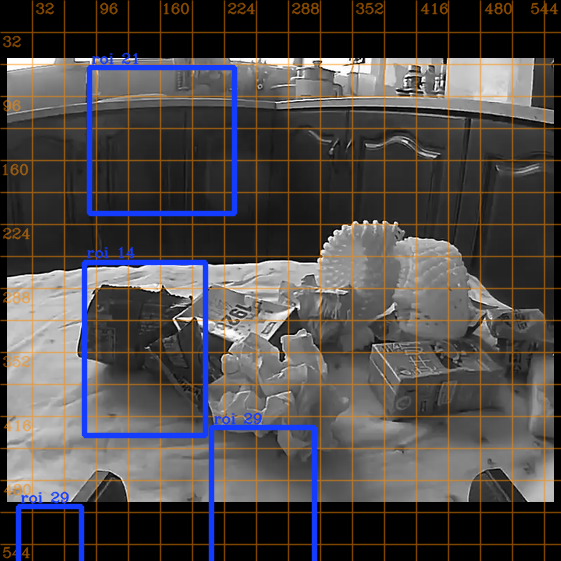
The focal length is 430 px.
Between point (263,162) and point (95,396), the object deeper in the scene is point (263,162).
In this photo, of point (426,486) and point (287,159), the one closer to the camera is point (426,486).
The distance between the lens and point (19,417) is 9.4 in.
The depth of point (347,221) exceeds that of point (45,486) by 45.4 in.
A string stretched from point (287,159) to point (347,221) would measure 16.3 in.
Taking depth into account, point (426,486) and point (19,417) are 10.2 in apart.
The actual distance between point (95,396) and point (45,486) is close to 3.5 in.
